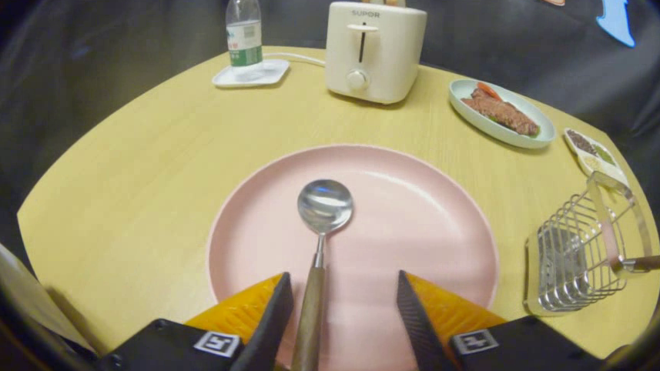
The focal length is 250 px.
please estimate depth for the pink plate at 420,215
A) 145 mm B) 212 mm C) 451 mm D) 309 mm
B)
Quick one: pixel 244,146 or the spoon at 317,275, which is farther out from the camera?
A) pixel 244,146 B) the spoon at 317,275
A)
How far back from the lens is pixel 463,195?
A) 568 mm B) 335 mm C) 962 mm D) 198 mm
D)
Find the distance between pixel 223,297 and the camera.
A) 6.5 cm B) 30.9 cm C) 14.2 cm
C)
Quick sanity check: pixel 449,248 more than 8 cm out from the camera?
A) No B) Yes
B)
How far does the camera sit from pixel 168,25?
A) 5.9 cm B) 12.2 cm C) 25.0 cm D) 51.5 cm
D)
